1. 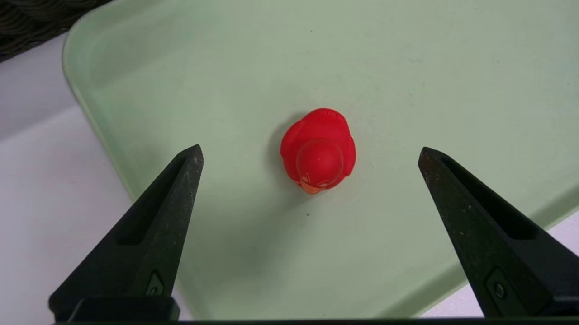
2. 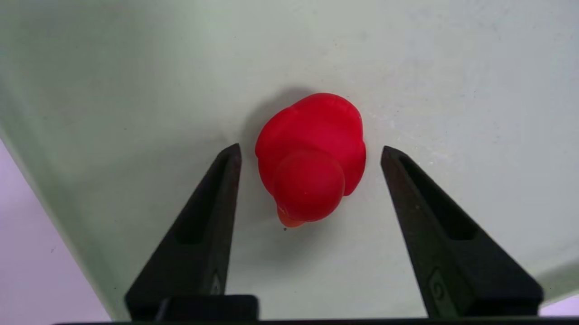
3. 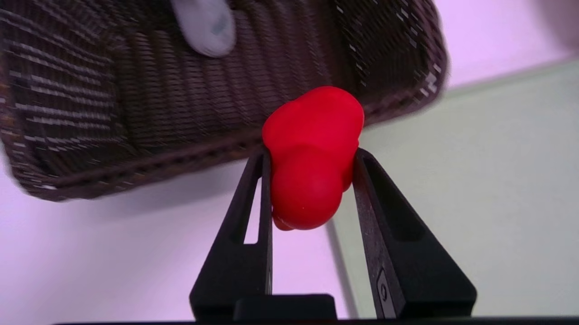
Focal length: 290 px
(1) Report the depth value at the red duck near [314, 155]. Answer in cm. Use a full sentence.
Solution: The red duck near [314, 155] has a depth from the camera of 10.5 centimetres.
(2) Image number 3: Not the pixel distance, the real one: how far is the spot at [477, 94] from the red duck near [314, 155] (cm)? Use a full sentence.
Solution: The real-world distance between the spot at [477, 94] and the red duck near [314, 155] is approximately 26.5 centimetres.
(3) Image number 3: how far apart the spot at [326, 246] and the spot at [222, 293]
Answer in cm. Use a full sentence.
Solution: The estimated distance from the spot at [222, 293] to the spot at [326, 246] is 22.0 centimetres.
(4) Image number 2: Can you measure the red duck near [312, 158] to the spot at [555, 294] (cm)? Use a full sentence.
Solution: The distance separating the red duck near [312, 158] and the spot at [555, 294] is roughly 16.8 centimetres.
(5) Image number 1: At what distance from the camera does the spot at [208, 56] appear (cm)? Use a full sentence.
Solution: In camera coordinates, the spot at [208, 56] has a depth of 20.0 centimetres.
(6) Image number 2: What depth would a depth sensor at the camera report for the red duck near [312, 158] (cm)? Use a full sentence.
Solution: The distance between the lens and the red duck near [312, 158] is 10.2 centimetres.
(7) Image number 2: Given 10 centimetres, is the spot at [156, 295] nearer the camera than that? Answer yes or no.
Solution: yes
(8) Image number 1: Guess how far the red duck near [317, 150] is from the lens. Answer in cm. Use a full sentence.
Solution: The camera sees the red duck near [317, 150] at a depth of 15.7 centimetres.
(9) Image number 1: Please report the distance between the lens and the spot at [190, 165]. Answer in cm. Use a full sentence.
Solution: The estimated depth of the spot at [190, 165] from the camera is 10.9 centimetres.
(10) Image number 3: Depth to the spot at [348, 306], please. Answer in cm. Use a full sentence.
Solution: The picture puts the spot at [348, 306] at a depth of 26.3 centimetres.
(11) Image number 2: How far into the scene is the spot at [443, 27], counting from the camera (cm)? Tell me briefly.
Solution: The depth of the spot at [443, 27] is 13.2 centimetres.
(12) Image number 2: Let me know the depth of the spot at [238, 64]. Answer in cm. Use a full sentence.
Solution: The picture puts the spot at [238, 64] at a depth of 13.0 centimetres.
